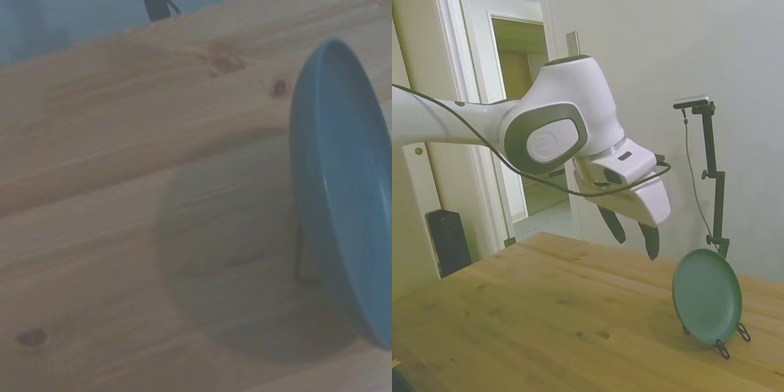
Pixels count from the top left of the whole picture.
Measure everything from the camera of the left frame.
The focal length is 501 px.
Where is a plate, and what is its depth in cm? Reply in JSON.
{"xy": [353, 220], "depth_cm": 36.6}
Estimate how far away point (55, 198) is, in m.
0.46
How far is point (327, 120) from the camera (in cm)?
35.3
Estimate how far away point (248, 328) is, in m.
0.40
